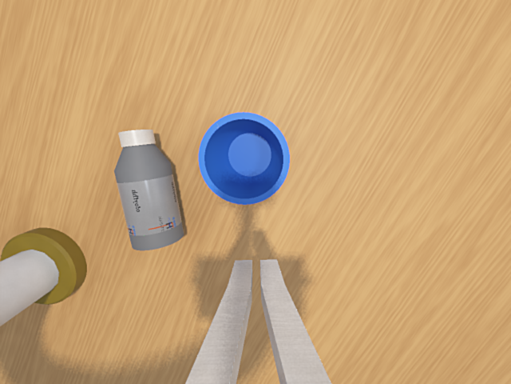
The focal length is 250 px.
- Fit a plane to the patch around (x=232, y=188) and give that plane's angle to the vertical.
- 7°
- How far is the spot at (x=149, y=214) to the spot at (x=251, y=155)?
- 11.1 centimeters
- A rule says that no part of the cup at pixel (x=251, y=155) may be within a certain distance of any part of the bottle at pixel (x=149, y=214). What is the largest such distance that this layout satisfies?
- 4.4 centimeters
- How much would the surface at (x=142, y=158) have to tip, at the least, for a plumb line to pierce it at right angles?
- 42°
